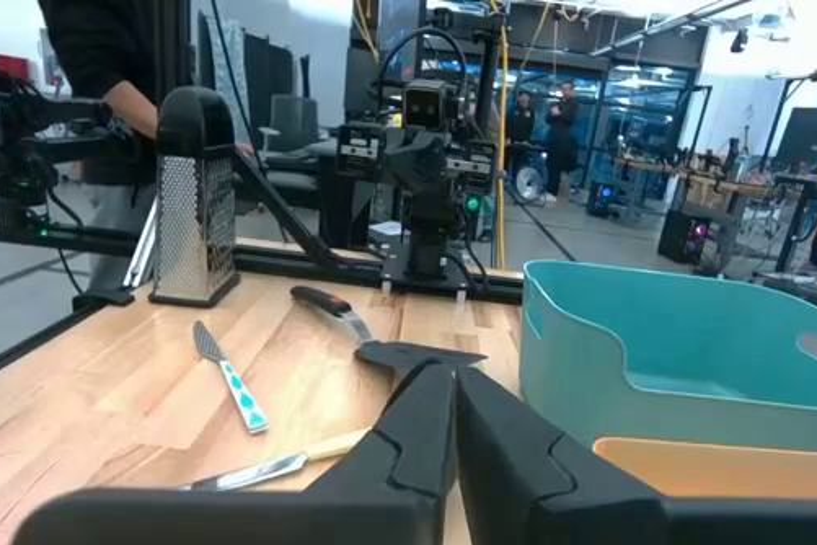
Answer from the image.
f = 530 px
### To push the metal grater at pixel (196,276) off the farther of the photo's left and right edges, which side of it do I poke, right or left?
left

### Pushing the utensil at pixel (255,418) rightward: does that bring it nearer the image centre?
yes

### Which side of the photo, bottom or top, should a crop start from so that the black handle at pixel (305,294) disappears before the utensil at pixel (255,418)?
top

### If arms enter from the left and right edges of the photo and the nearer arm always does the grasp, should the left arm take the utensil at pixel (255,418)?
yes

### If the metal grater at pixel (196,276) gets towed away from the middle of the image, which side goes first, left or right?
left

